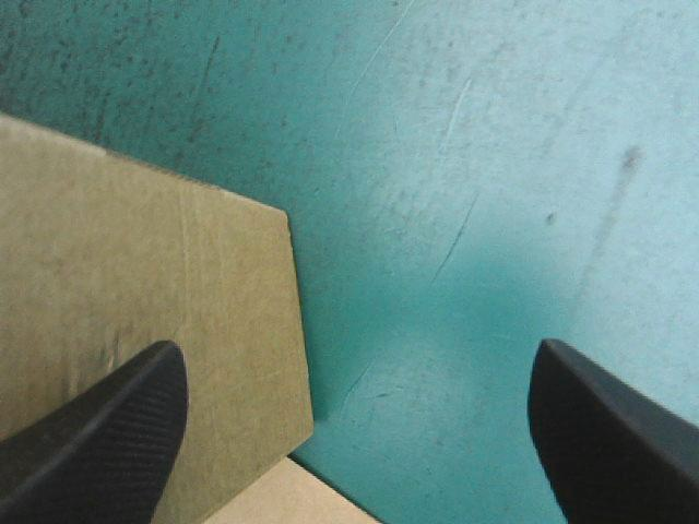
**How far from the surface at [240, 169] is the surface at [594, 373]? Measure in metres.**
0.195

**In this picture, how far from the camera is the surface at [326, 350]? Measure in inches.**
9.8

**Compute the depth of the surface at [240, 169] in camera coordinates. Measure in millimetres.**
260

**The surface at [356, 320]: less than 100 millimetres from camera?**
No

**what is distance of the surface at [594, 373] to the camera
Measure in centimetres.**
10.1

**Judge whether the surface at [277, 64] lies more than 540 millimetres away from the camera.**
No

